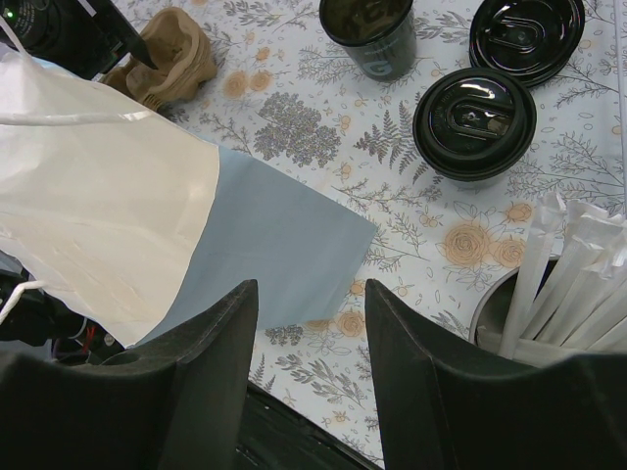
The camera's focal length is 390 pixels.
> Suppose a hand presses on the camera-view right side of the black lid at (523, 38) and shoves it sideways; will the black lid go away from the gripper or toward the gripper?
toward the gripper
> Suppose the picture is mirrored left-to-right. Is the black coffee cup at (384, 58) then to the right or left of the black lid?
right
